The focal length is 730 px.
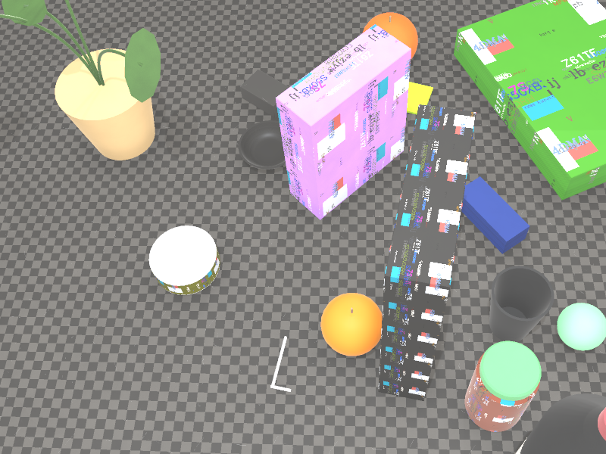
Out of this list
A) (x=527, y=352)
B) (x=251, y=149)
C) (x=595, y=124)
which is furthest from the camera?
(x=251, y=149)

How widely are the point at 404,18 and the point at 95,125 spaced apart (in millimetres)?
453

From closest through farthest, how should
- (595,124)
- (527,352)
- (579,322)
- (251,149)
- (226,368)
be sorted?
(527,352) < (579,322) < (226,368) < (595,124) < (251,149)

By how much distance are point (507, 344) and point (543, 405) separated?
0.449ft

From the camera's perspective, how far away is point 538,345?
849mm

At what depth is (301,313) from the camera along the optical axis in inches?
35.09

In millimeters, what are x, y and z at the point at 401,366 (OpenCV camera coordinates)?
(101, 143, 747)

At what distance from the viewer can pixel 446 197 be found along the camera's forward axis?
615mm

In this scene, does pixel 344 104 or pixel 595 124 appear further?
pixel 595 124

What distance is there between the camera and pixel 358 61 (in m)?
0.832

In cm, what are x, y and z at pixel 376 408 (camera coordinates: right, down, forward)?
(8.3, 20.6, 82.5)

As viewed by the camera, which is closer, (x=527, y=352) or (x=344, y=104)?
(x=527, y=352)

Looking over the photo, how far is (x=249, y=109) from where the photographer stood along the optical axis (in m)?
1.063

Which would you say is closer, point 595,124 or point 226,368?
point 226,368

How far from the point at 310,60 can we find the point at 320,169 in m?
0.298

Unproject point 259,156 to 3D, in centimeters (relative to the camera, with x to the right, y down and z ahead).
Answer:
(-6.0, -9.8, 101.3)

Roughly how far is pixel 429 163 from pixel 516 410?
27.8 centimetres

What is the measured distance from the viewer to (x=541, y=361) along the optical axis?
2.754 ft

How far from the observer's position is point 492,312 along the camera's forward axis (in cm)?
81.8

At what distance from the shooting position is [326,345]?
34.17 inches

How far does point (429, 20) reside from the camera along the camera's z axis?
1128mm

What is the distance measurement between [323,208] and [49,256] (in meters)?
0.364

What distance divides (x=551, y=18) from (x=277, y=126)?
1.376ft
